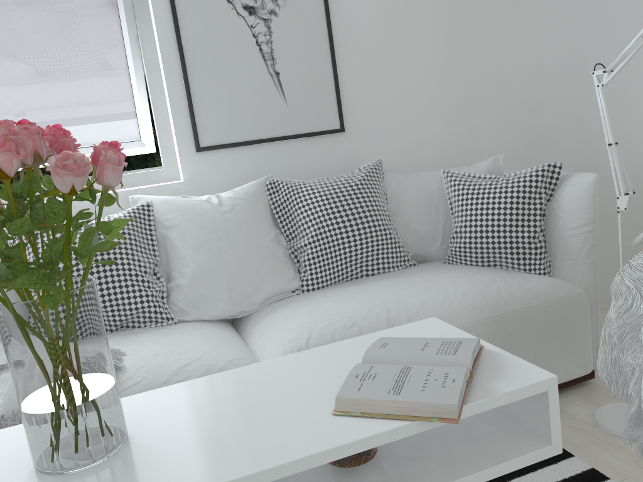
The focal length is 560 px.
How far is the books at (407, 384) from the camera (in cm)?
112.6
